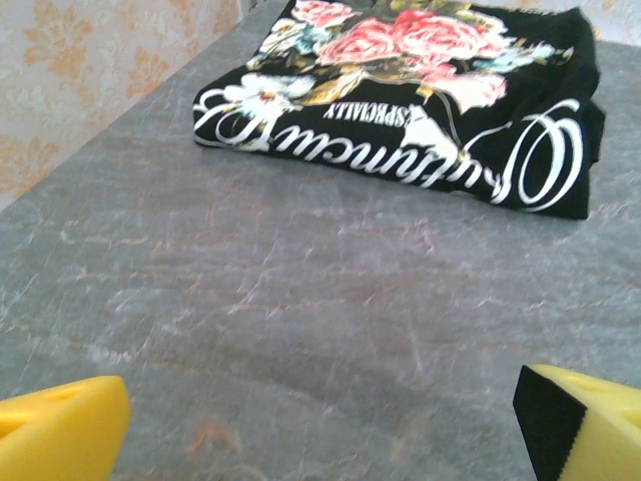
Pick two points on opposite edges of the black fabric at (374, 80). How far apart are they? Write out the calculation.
True span ≈ 22.4 cm
Endpoints: (251, 59), (603, 119)
Span in the image = √((603 − 251)² + (119 − 59)²) = 357 px
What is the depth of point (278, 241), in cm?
20.9
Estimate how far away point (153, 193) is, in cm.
23.0
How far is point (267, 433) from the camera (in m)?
0.150
